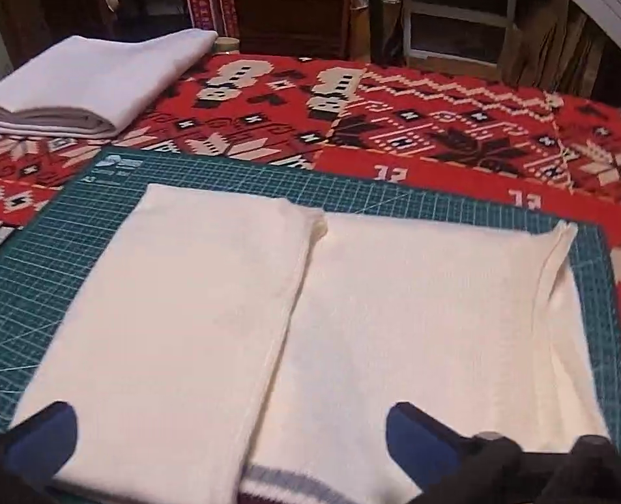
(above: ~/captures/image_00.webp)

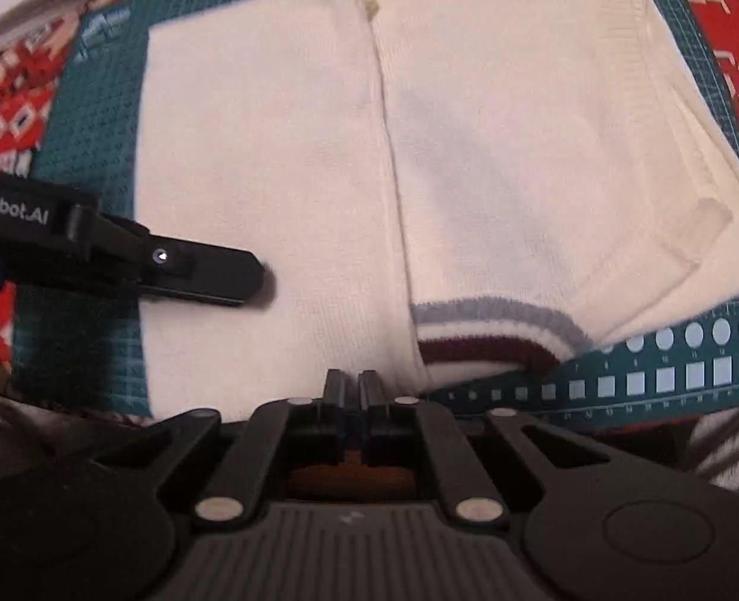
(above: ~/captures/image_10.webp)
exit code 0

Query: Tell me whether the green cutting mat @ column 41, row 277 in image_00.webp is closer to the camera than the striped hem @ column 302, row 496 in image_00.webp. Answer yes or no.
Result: No.
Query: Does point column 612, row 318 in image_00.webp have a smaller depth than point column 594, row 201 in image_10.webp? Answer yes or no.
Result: No.
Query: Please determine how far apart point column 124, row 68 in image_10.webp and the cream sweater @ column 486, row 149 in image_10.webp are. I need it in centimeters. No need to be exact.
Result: 24 cm.
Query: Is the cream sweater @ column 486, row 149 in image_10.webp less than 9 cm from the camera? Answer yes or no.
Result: No.
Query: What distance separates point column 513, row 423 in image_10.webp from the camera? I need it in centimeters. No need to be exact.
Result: 8 cm.
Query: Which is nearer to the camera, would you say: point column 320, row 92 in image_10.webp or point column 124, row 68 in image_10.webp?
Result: Point column 320, row 92 in image_10.webp.
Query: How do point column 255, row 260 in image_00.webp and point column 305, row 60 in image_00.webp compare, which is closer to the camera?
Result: Point column 255, row 260 in image_00.webp.
